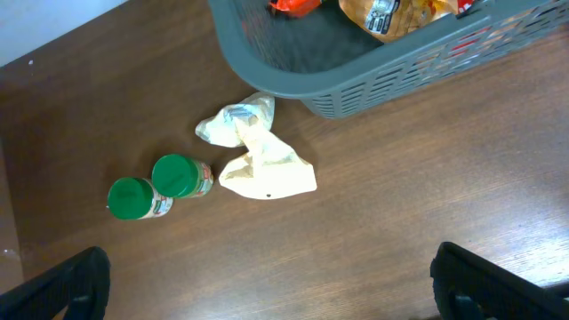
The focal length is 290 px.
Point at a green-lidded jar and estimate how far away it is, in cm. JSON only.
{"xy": [182, 178], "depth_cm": 43.1}
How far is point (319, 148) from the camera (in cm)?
47.7
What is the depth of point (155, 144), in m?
0.545
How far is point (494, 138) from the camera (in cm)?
42.3
